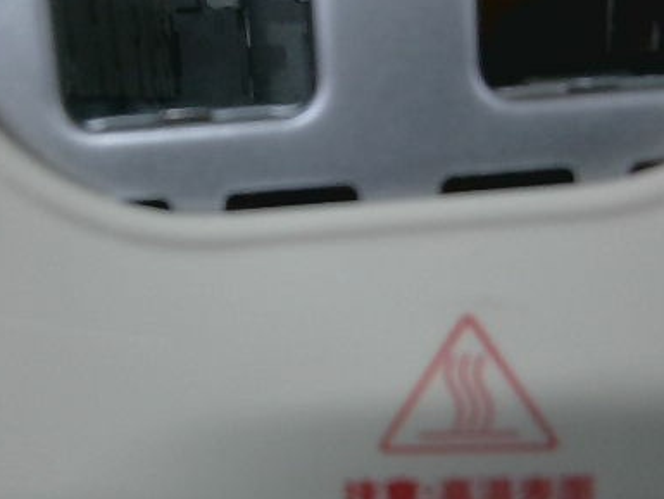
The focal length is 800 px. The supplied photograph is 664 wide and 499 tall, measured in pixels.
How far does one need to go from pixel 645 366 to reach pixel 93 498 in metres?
0.058

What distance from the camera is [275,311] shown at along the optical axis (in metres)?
0.078

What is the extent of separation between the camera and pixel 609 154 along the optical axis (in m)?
0.080

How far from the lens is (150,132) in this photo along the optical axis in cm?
7.9

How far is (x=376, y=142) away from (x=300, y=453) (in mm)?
32

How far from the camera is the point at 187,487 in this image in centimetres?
8.1

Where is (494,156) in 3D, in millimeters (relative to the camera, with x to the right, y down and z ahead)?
(16, -9, 80)

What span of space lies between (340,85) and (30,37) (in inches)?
1.22

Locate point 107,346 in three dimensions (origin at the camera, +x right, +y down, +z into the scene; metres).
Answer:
(-0.022, 0.010, 0.079)

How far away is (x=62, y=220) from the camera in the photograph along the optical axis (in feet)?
0.253

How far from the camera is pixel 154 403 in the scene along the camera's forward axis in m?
0.080

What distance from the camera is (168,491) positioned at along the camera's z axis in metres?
0.082

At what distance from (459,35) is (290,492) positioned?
4.9cm

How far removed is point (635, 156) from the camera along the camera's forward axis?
0.262 ft

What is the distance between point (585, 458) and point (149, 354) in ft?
0.147

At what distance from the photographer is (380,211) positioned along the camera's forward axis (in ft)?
0.256

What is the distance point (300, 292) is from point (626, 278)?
3.2cm

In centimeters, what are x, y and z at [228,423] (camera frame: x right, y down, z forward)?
(-1.0, 1.7, 8.0)
